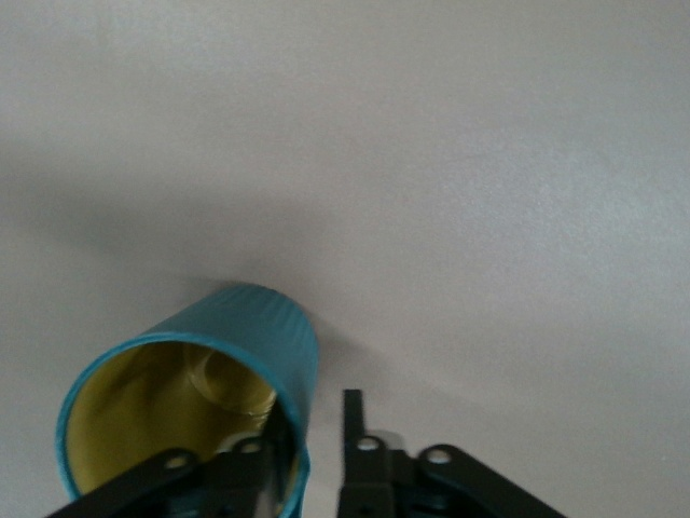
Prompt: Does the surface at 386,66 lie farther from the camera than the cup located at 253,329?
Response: Yes.

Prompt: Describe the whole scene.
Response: A ribbed blue cup with a yellowish interior lies tipped over at the lower left on a smooth, light grey surface. Two black gripper fingers come in from the bottom edge, one inside the cup's opening and the other beside it. The rest of the surface is empty, with soft shadows near the cup.

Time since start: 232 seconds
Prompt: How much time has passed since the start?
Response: 232 seconds have passed since the start.

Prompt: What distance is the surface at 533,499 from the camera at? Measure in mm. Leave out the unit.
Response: 93

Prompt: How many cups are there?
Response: One cup

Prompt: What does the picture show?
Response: A blue cup with a yellowish inside lies on a plain grey surface, with one black gripper finger reaching into it.

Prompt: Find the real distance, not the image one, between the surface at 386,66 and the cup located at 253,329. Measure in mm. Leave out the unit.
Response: 142

